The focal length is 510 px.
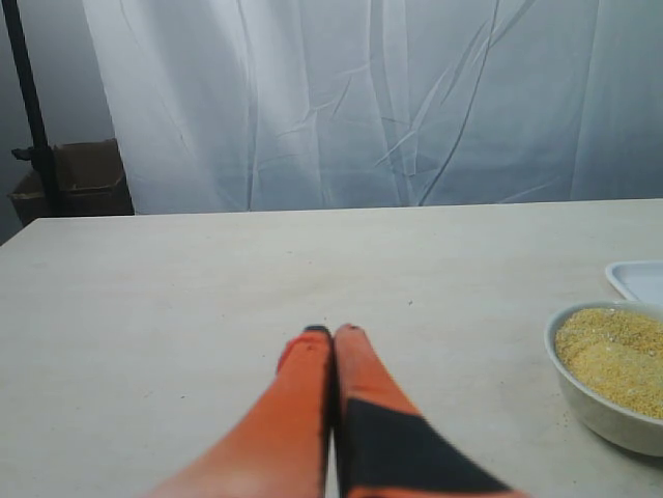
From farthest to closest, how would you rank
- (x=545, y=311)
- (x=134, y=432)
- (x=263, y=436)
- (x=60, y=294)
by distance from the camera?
(x=60, y=294)
(x=545, y=311)
(x=134, y=432)
(x=263, y=436)

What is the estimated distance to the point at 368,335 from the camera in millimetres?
464

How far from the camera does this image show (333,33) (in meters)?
0.736

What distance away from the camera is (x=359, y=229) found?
66.9cm

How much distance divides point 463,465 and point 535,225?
0.639 m

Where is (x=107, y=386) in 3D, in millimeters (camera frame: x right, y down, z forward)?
(-184, 133, 427)

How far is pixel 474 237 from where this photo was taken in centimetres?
63.5

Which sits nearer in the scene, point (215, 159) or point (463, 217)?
point (463, 217)

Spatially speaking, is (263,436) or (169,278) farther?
(169,278)

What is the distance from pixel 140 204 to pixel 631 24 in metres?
0.798

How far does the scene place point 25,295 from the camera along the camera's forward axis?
0.562 meters

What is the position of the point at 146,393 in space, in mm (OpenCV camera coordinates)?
(-148, 135, 416)

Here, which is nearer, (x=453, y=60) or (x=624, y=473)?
(x=624, y=473)

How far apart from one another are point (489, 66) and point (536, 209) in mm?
219

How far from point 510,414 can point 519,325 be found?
0.113 meters

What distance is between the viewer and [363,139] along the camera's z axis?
0.804 m

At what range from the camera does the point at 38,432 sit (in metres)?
0.387

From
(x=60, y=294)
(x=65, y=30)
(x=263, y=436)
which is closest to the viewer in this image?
(x=263, y=436)

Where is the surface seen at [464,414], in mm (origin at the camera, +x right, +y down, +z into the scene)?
(100, 139, 380)

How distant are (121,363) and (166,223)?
0.303 meters

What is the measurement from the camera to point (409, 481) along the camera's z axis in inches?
2.46

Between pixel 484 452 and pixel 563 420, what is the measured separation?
0.067m

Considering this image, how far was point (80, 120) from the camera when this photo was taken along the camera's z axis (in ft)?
3.200
